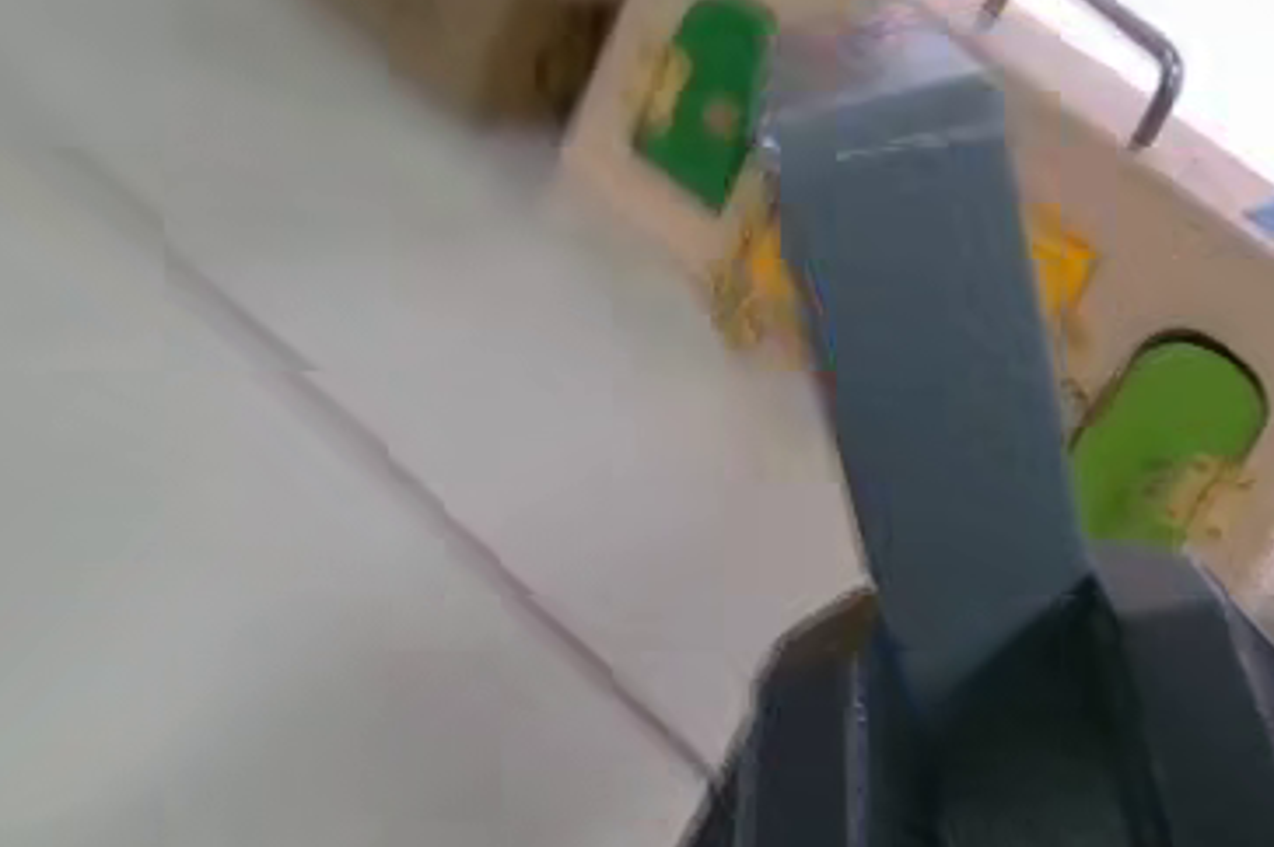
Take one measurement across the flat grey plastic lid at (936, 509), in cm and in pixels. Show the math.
True span ≈ 1.4 cm
Edges: (857, 524), (1070, 484)
Span in the image = √((1070 − 857)² + (524 − 484)²) = 217 px
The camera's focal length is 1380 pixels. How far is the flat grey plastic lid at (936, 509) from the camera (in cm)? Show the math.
Distance from the camera = focal length × true span / span in the image = 1380 × 1.4 / 217 = 8.9 cm
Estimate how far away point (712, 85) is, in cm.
46.0
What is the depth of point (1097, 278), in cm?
42.8
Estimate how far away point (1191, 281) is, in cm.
41.9
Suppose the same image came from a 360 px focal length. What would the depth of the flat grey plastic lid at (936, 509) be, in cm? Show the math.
Distance from the camera = focal length × true span / span in the image = 360 × 1.4 / 217 = 2.3 cm
